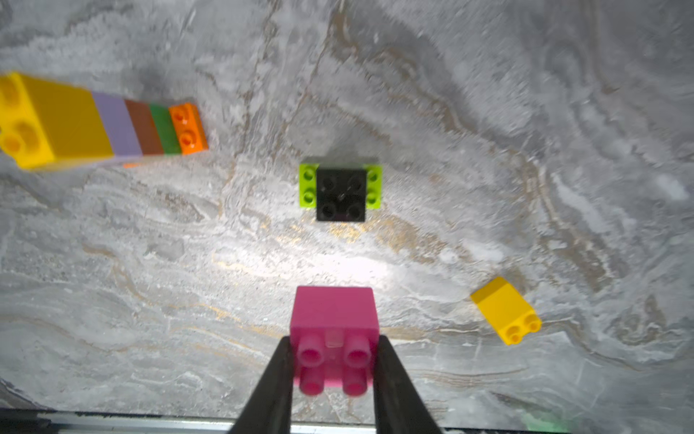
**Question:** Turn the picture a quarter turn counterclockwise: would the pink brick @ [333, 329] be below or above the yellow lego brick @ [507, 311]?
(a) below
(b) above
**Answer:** (a)

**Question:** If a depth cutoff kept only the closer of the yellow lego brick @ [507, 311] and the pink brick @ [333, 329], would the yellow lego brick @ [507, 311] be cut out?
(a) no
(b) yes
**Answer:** (b)

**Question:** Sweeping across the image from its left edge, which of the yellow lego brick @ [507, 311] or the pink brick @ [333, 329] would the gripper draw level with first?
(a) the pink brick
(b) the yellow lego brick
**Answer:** (a)

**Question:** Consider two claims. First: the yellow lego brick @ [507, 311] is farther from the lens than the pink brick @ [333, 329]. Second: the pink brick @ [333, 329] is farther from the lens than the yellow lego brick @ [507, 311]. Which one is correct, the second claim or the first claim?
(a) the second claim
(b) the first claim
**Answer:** (b)

